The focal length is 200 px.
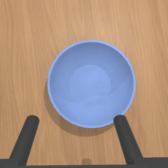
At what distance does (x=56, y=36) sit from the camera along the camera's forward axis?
1.001ft

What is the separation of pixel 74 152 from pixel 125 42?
0.604 feet

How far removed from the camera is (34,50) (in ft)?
0.990

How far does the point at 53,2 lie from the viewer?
1.016 ft

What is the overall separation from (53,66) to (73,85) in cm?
4.7

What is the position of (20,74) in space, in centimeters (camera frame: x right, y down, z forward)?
(-9.5, -1.4, 29.7)

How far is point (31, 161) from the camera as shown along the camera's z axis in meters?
0.287

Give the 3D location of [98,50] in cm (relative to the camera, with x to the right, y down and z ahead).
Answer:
(2.0, -4.7, 28.4)

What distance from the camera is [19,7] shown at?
0.307 meters

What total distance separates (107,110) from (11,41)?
17.7 centimetres

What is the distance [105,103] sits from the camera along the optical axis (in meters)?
0.293

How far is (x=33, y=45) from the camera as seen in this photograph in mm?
302

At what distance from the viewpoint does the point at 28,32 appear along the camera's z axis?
304 millimetres

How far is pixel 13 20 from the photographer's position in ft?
0.999

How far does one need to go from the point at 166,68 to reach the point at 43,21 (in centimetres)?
20.2

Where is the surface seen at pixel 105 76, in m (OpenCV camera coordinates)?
(0.032, -0.011, 0.298)
